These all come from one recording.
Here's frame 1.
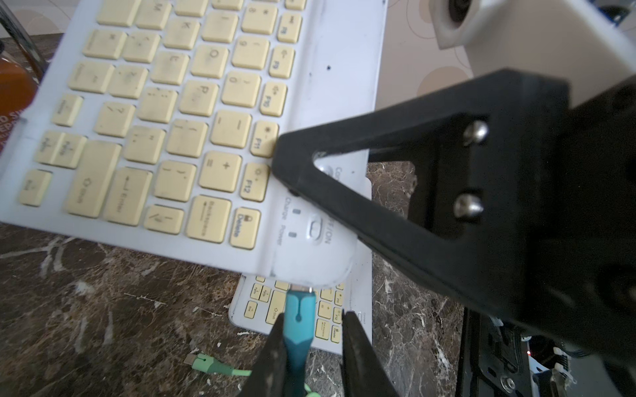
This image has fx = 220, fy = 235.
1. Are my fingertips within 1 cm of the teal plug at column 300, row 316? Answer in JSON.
{"estimate": false}
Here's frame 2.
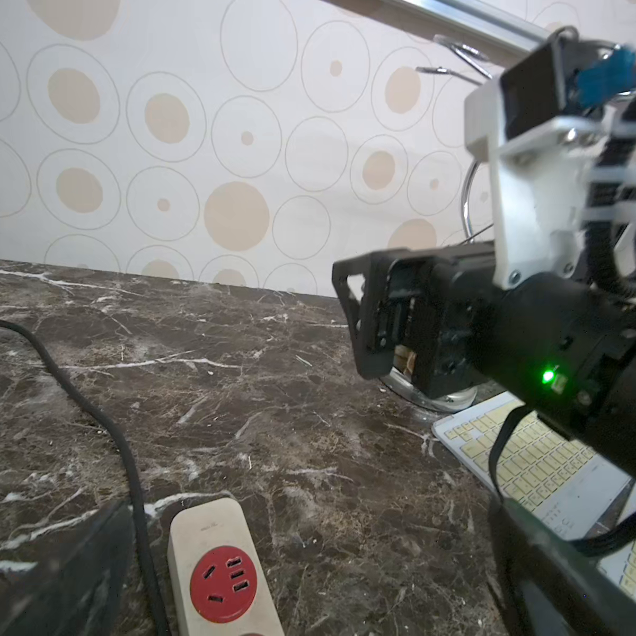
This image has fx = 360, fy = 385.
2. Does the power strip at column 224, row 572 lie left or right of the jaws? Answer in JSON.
{"estimate": "left"}
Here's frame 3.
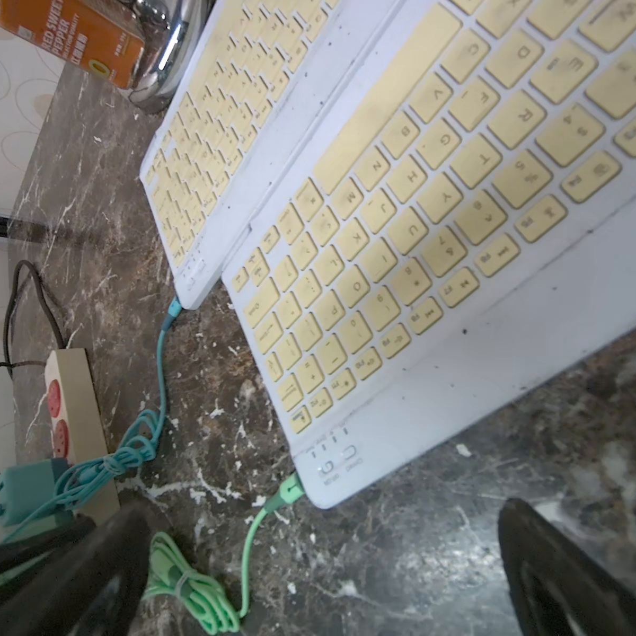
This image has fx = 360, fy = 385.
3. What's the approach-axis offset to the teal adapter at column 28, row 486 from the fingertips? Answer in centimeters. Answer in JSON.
{"estimate_cm": 14.1}
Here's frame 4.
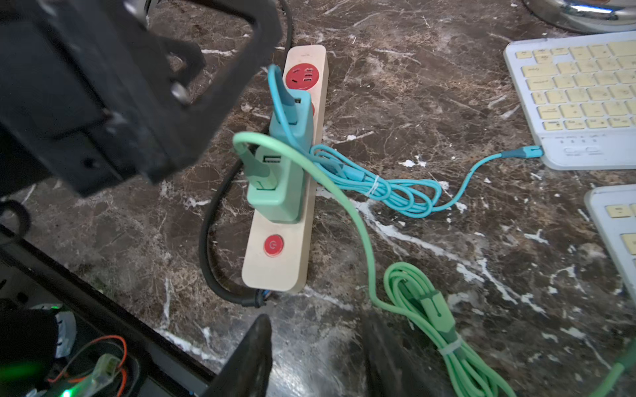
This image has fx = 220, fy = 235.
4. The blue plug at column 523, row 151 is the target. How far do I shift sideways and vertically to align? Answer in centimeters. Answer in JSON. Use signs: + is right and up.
{"right_cm": 18.1, "up_cm": 3.4}
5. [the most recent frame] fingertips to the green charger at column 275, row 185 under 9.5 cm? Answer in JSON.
{"estimate": true}
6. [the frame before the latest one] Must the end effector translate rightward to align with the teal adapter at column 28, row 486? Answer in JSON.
{"estimate": false}
